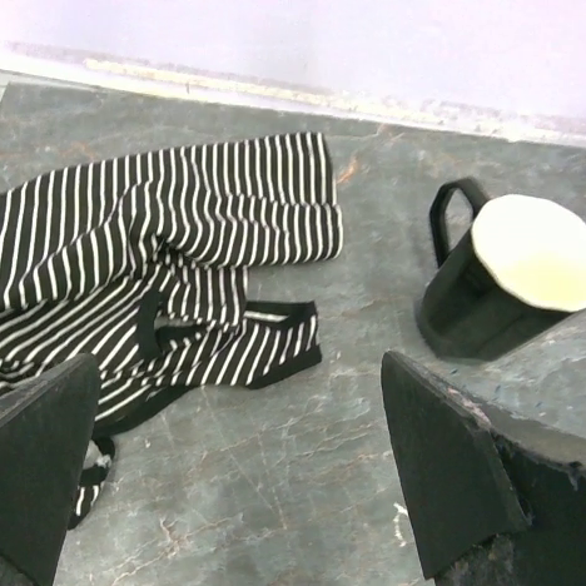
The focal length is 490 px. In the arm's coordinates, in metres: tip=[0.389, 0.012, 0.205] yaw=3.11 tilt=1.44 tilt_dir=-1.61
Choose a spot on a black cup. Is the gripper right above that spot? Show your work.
Black cup: at (470, 319)
Spot straight below the gripper: (214, 489)
Offset right in the picture ≈ 0.158 m
Offset up in the picture ≈ 0.092 m
Picture right, in the arm's axes = (cos(yaw), sin(yaw)) = (cos(3.11), sin(3.11)) = (-1.000, 0.032)
Picture up, in the arm's axes = (-sin(yaw), cos(yaw)) = (-0.032, -1.000)
Move = offset right × picture right + offset up × picture up = 0.158 × (-1.000, 0.032) + 0.092 × (-0.032, -1.000) = (-0.161, -0.087) m
Goal = tip + move = (0.389, 0.012) + (-0.161, -0.087) = (0.228, -0.075) m
Length of the move = √((-0.161)² + (-0.087)²) = 0.183 m
Lined up (within 0.02 m)? 0.183 ≥ 0.02, so no
